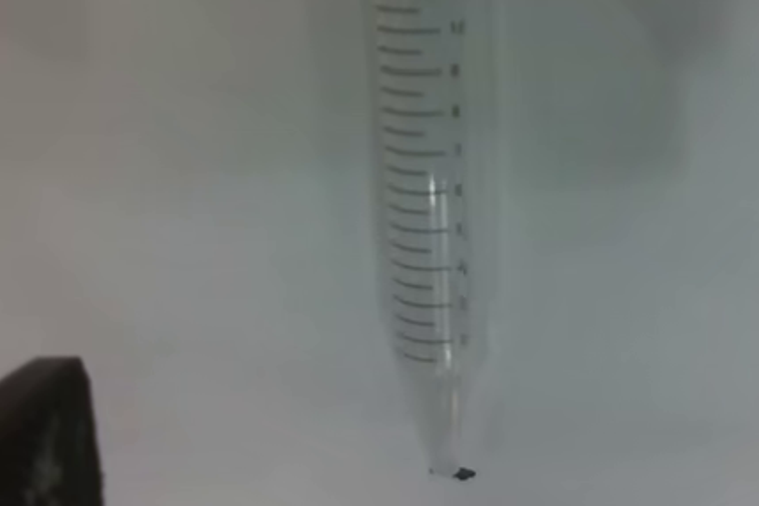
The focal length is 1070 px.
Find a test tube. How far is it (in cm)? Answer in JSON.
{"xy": [413, 85], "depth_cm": 18.9}
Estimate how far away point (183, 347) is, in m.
0.201
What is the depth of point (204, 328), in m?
0.200
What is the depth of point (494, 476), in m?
0.208
